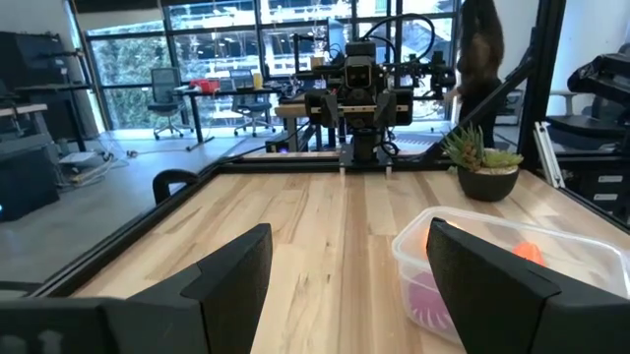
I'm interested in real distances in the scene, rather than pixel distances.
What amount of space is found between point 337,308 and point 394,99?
357mm

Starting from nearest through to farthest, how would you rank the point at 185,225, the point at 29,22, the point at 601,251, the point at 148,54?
1. the point at 601,251
2. the point at 185,225
3. the point at 29,22
4. the point at 148,54

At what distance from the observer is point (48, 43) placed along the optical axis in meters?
3.507

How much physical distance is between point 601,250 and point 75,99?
4.780m

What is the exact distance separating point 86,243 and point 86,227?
0.279 m

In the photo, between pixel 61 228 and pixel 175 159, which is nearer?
pixel 61 228

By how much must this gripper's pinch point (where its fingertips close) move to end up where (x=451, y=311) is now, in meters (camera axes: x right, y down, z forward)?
(0.028, 0.018, -0.019)

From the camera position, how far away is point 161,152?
423.3cm

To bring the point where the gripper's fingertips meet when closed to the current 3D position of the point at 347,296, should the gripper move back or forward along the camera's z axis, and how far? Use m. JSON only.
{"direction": "forward", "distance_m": 0.247}

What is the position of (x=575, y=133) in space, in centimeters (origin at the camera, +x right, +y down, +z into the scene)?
(201.6, -37.2, 247.3)

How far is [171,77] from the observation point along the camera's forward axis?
4.415 meters

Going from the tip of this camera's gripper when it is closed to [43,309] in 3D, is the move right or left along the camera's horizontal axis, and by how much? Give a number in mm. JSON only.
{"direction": "left", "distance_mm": 41}

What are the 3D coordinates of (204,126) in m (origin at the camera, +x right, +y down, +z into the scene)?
(-1.646, -0.786, 4.600)

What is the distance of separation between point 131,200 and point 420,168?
2.753 metres

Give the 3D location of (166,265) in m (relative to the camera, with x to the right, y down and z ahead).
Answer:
(-0.205, 0.116, 0.429)

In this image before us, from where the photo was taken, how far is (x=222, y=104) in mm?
4507

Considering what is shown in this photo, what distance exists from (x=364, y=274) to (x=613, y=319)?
360 millimetres

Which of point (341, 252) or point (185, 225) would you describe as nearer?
point (341, 252)

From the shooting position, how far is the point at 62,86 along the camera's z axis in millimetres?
3369

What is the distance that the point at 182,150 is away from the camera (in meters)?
4.284

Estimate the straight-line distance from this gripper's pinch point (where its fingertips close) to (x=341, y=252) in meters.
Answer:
0.343

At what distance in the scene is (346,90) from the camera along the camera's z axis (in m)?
0.580

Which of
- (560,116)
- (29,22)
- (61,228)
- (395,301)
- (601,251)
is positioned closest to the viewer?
(601,251)

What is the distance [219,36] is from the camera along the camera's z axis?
14.124ft

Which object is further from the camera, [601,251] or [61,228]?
[61,228]

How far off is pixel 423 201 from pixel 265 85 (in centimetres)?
409.6

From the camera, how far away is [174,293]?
0.060 meters
